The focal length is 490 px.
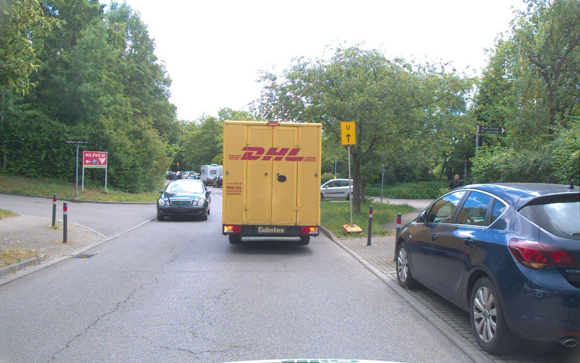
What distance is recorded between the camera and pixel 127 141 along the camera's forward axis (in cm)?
2785

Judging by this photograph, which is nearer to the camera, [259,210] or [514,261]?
[514,261]

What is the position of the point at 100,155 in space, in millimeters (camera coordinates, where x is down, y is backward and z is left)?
(-1182, -25724, 10230)

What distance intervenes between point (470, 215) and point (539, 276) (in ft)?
4.98

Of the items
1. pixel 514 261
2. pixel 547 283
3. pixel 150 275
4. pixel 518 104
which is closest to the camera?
pixel 547 283

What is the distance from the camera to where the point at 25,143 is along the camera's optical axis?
25.0 metres

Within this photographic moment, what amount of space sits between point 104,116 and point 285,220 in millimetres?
25656

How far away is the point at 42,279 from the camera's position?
7.48 metres

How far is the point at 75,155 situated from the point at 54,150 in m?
1.16

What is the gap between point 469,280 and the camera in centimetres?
493

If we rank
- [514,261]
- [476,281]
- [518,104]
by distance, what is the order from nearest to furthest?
[514,261] < [476,281] < [518,104]

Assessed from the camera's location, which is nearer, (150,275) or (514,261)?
(514,261)

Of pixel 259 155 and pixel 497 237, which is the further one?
pixel 259 155

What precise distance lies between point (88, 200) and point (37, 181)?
3.67 m

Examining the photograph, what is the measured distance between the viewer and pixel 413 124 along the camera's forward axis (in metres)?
16.2

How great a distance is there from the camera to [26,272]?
7.72 metres

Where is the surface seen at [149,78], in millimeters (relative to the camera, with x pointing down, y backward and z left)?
(-6780, -34606, 10318)

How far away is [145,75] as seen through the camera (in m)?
34.6

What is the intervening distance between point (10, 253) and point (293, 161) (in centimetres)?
544

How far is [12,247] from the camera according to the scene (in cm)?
900

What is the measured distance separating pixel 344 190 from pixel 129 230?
23178 mm

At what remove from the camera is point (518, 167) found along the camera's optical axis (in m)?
11.0

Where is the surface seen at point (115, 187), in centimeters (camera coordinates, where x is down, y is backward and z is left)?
(49, -2786, 1023)
